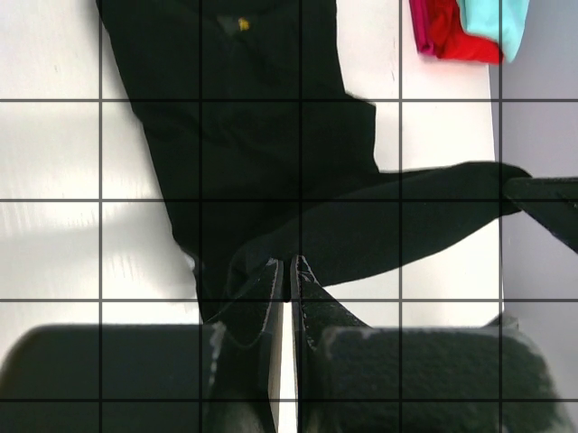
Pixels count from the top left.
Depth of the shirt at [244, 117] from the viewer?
0.309 m.

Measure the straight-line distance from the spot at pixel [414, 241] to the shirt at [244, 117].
0.178 m.

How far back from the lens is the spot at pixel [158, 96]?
0.264 m.

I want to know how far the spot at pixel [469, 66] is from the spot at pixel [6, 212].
0.647 m.

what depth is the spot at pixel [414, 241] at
0.226 m.

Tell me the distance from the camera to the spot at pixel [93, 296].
0.243 m.

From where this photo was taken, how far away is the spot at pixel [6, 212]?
0.213 m.

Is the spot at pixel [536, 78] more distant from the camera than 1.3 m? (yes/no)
No.

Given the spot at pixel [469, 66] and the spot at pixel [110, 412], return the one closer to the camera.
The spot at pixel [110, 412].

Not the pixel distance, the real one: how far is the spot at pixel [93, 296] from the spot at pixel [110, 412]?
0.249 m.

